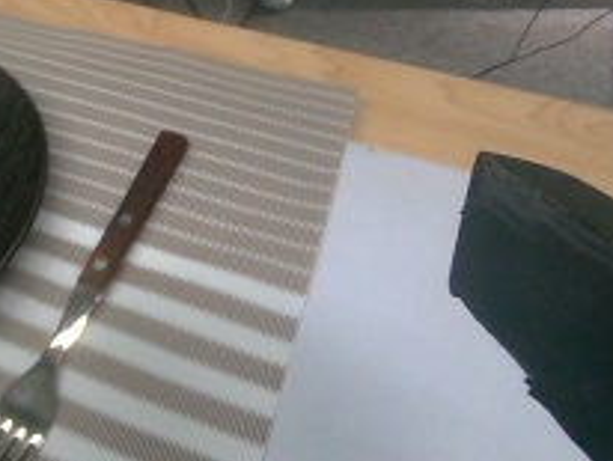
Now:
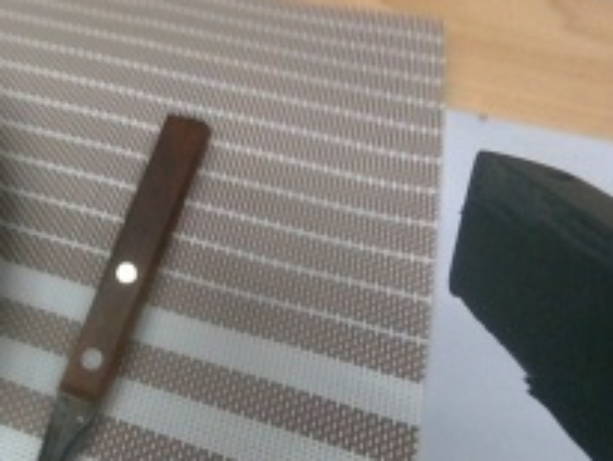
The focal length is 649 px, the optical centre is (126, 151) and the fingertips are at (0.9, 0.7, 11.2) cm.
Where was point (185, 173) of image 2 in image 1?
[170, 166]
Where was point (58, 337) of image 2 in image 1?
[78, 255]
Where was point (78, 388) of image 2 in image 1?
[90, 279]
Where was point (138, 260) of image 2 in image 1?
[135, 213]
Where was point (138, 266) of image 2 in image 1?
[134, 216]
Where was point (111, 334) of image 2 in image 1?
[113, 254]
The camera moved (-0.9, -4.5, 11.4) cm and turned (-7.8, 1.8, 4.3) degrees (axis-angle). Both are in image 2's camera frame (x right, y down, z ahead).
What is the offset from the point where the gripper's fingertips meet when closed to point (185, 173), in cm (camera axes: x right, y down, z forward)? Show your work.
Same point in image 1: (170, 166)
Lens distortion: small
With the camera's turn undone = (170, 166) rotated by (7.8, -1.8, -4.3) degrees = (147, 75)
Shift in y = 75 - 173 = -98 px
Pixels from centre = 75 - 151 = -76 px
Depth = (focal length * move down - pixels from centre * move ahead) / shift = (649 * (-4.5) - (-76) * 11.4) / (-98) = (-2920.5 - (-866.4)) / (-98) = -2054.1 / (-98) = 21.0 cm
Right of the camera = (x - centre x) * depth / focal length = (185 - 126) * 21.0 / 649 = 1.9 cm
Down from the camera = (y - centre y) * depth / focal length = (173 - 151) * 21.0 / 649 = 0.7 cm
From the fingertips = (right, down, depth) - fingertips = (1.9, 0.7, 21.0) - (0.9, 0.7, 11.2) = (1.0, 0.0, 9.8) cm
Is that point where the fingertips would close? no
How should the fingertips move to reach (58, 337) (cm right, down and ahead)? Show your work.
Same point in image 1: (78, 255)
Lens distortion: small
With the camera's turn undone = (78, 255) rotated by (7.8, -1.8, -4.3) degrees = (63, 170)
Shift in y = 170 - 337 = -167 px
Pixels from centre = 170 - 151 = 19 px
Depth = (focal length * move down - pixels from centre * move ahead) / shift = (649 * (-4.5) - 19 * 11.4) / (-167) = (-2920.5 - 216.6) / (-167) = -3137.1 / (-167) = 18.8 cm
Right of the camera = (x - centre x) * depth / focal length = (58 - 126) * 18.8 / 649 = -2.0 cm
Down from the camera = (y - centre y) * depth / focal length = (337 - 151) * 18.8 / 649 = 5.4 cm
From the fingertips = (right, down, depth) - fingertips = (-2.0, 5.4, 18.8) - (0.9, 0.7, 11.2) = (-2.9, 4.7, 7.6) cm
Is that point where the fingertips would close? no
